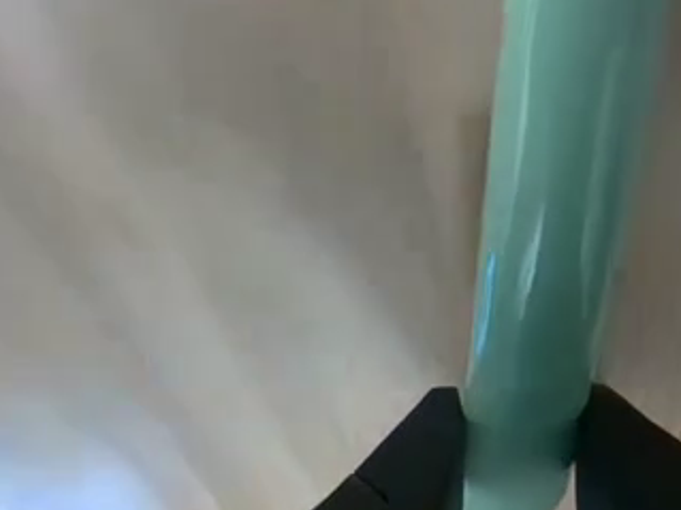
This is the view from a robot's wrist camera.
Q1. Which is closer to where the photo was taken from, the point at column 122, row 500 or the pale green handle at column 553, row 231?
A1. the pale green handle at column 553, row 231

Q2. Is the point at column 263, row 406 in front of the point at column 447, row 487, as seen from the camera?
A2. no

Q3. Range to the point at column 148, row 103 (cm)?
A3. Looks like 8.2cm.

